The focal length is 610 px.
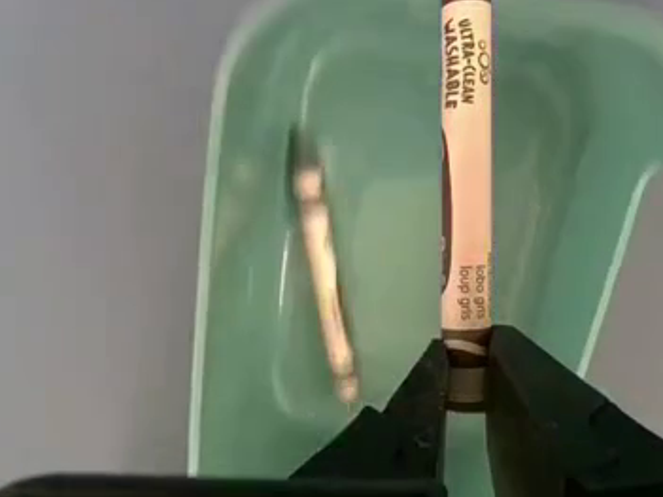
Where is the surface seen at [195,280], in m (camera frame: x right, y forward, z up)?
(-0.044, 0.204, -0.011)

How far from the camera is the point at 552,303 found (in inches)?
7.09

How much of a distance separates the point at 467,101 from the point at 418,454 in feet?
0.187

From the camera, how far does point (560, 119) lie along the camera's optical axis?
174 millimetres

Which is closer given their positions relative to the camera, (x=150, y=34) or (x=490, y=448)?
(x=490, y=448)

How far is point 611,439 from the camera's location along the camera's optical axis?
6.3 centimetres

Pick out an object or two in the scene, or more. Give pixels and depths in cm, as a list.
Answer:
- grey crayon (463, 129): 9.5 cm
- teal tray (603, 112): 15.9 cm

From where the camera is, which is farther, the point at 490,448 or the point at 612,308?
the point at 612,308

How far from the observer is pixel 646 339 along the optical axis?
20.4cm

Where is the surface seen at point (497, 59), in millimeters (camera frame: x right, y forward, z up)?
(48, 171, 54)

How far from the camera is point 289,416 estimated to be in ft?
0.682

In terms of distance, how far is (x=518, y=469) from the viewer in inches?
2.73

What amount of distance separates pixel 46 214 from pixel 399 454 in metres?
0.170

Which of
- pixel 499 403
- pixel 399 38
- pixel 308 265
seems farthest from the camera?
pixel 308 265

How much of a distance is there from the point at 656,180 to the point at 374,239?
0.298 feet

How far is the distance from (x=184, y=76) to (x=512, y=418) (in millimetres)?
144

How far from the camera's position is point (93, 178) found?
0.193m

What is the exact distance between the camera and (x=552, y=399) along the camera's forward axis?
7.3cm
